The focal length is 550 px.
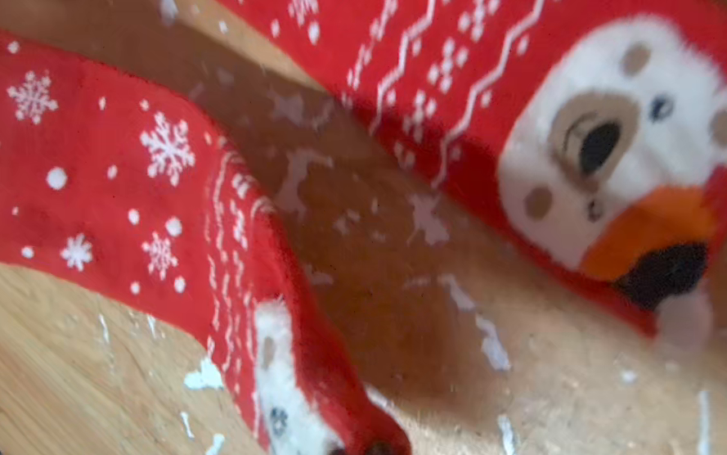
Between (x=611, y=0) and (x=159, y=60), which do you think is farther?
(x=159, y=60)

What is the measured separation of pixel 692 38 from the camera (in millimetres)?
134

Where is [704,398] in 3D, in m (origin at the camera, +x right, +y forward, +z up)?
(0.087, 0.147, -0.040)

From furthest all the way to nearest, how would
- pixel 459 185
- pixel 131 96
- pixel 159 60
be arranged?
pixel 159 60, pixel 131 96, pixel 459 185

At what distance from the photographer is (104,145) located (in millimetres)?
210

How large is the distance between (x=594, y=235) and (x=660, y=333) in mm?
30

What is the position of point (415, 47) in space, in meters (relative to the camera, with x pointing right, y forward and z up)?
(0.016, 0.170, 0.054)

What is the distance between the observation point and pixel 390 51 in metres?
0.174

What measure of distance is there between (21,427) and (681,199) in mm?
305

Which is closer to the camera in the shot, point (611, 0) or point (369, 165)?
point (611, 0)

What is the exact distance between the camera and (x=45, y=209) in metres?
0.218

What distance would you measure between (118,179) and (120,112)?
0.024 meters

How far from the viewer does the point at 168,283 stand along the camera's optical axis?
217 millimetres

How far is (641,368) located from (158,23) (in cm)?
21.3

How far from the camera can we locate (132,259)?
0.722 ft

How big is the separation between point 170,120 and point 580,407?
0.529 ft

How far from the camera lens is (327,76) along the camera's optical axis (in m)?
0.189

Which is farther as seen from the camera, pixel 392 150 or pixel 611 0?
pixel 392 150

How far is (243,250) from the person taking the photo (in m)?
0.174

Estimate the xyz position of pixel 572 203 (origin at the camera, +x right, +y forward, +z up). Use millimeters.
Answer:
(56, 149, 7)

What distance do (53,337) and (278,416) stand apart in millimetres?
195

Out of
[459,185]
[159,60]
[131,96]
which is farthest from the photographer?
[159,60]

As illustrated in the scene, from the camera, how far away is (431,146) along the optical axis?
171 mm
